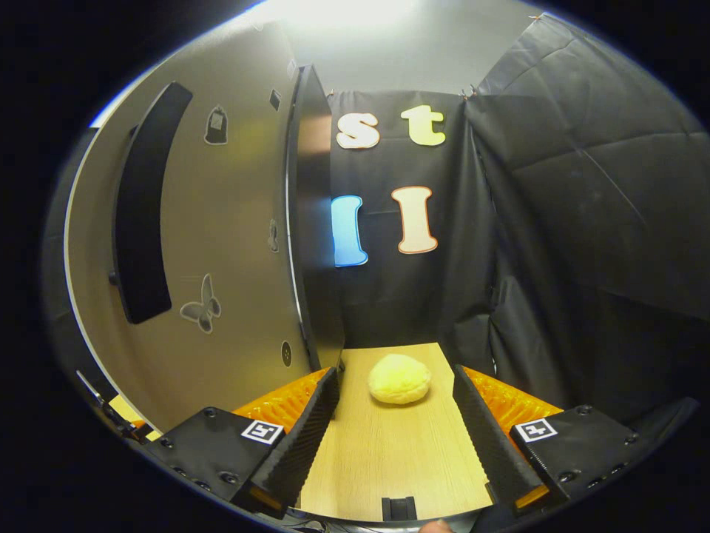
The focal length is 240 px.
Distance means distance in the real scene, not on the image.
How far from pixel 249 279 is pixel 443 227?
2.426 feet

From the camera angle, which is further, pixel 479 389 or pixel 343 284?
pixel 343 284

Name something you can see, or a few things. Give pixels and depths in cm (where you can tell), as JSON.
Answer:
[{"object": "long black handle", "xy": [142, 207]}, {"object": "door", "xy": [231, 244], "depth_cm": 20.3}]

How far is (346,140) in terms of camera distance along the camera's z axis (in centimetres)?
78.0

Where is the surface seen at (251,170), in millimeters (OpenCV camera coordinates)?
(-124, -123, 232)

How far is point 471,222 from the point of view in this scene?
0.789 m

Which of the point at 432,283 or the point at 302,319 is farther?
the point at 432,283

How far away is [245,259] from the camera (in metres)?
0.228

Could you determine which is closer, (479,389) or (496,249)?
(479,389)

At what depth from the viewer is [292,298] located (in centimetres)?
35.2

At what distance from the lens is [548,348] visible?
1.620ft

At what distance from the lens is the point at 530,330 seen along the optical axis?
59.0 cm

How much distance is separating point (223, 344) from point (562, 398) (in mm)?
823

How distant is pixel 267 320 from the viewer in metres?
0.262

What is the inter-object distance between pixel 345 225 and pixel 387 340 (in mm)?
495

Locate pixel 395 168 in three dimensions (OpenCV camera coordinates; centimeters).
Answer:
(13.6, -41.3, 79.3)

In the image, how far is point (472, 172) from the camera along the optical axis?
77.3 centimetres

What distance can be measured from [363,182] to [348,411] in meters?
0.800
